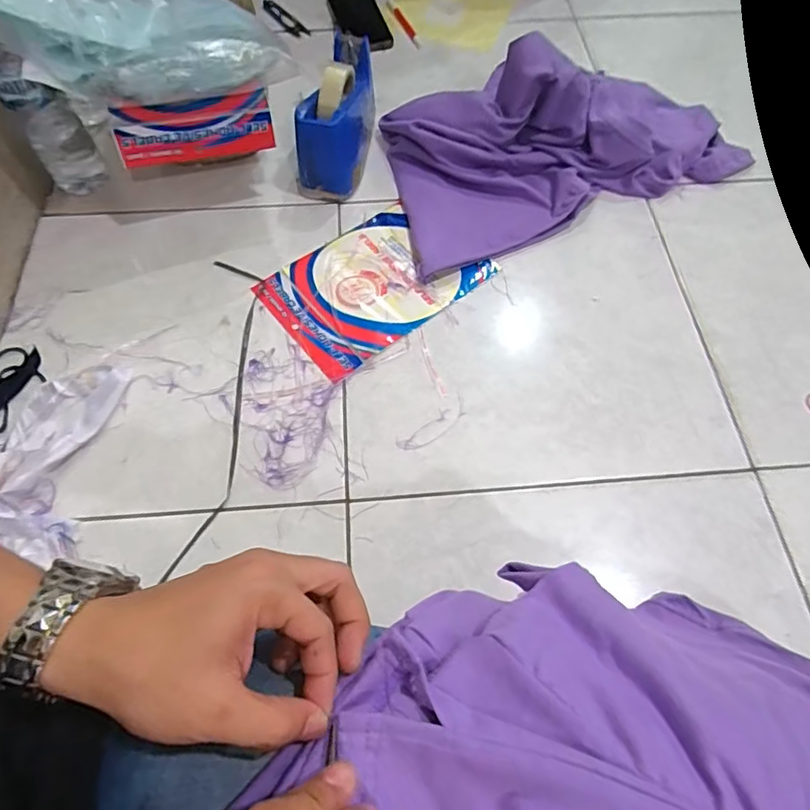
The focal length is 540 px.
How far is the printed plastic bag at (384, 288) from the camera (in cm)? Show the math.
Edge pixels: (326, 379), (496, 263)
Physical span ≈ 24.4 cm
Apparent span = √((496 − 326)² + (379 − 263)²) = 206 px
Depth = focal length × physical span ÷ apparent span = 540 × 24.4 ÷ 206 = 64.0 cm
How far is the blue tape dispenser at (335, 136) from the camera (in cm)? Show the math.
Edge pixels: (351, 36), (318, 196)
Physical span ≈ 21.0 cm
Apparent span = √((351 − 318)² + (196 − 36)²) = 163 px
Depth = focal length × physical span ÷ apparent span = 540 × 21.0 ÷ 163 = 69.6 cm
